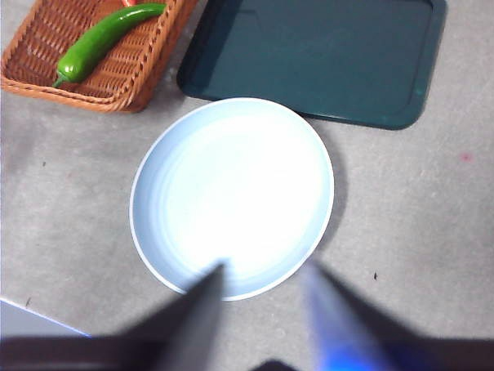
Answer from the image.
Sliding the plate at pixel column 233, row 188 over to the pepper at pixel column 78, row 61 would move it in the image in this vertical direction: up.
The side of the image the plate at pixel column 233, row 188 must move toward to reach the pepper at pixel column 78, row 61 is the left.
